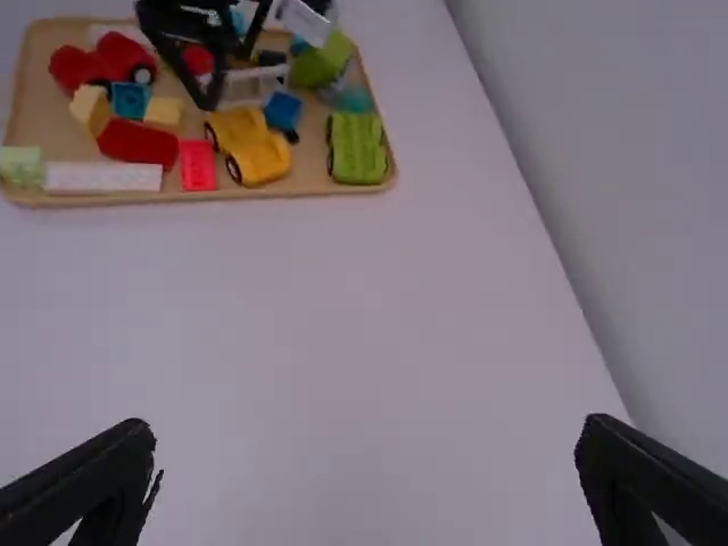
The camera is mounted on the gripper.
distance from camera to the point at (276, 190) (inches):
17.8
closer to viewer the point at (117, 236) vs the point at (622, 499):
point at (622, 499)
lens-to-point at (79, 170) distance (inches):
16.0
distance from camera to the point at (436, 340) (inches):
16.3
the point at (13, 122) depth value (inches):
16.8
the point at (289, 129) depth (inches):
19.1
